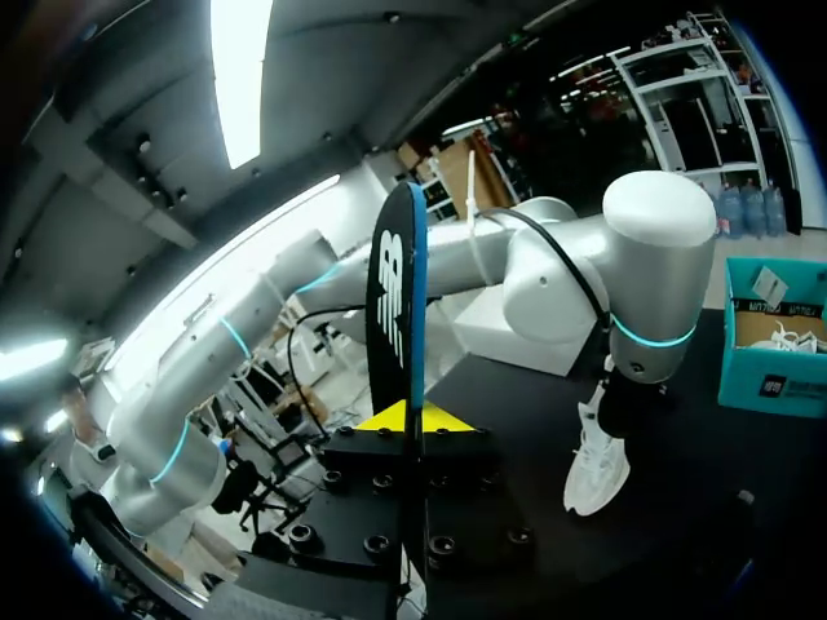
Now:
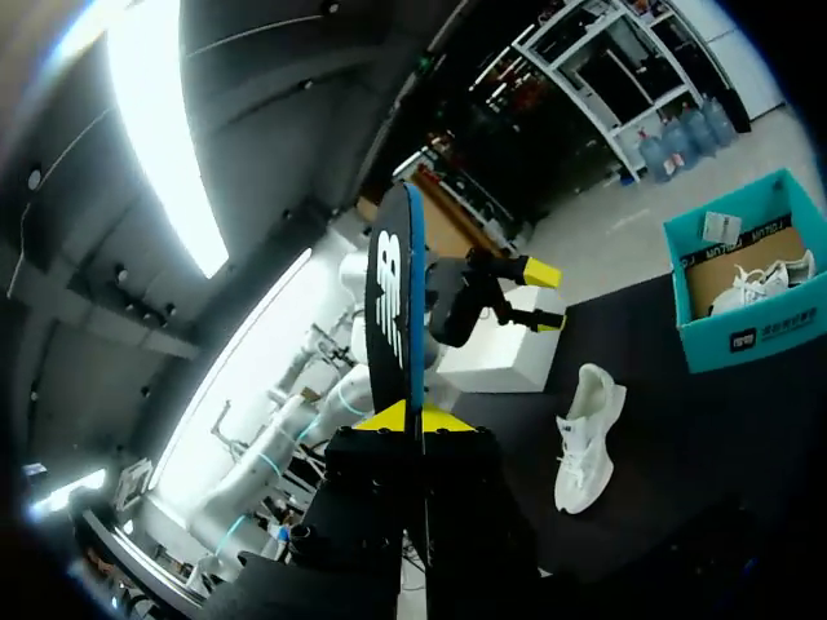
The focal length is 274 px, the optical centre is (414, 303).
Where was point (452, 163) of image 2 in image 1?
[510, 141]
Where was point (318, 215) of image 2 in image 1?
[356, 146]
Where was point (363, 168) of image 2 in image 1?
[418, 116]
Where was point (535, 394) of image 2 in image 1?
[556, 376]
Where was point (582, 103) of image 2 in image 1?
[654, 135]
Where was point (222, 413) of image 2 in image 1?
[201, 306]
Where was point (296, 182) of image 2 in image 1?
[347, 107]
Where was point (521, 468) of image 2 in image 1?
[526, 448]
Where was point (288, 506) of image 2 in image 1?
[236, 420]
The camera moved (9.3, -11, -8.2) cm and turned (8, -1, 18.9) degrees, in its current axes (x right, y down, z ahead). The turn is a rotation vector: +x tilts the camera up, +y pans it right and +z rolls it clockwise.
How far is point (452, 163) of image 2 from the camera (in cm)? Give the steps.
In image 1: (510, 141)
Lens distortion: too large to triangulate
Estimated depth ≈ 323.6 cm
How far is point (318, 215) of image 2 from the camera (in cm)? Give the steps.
In image 1: (356, 146)
Lens distortion: too large to triangulate
Estimated depth ≈ 504.4 cm
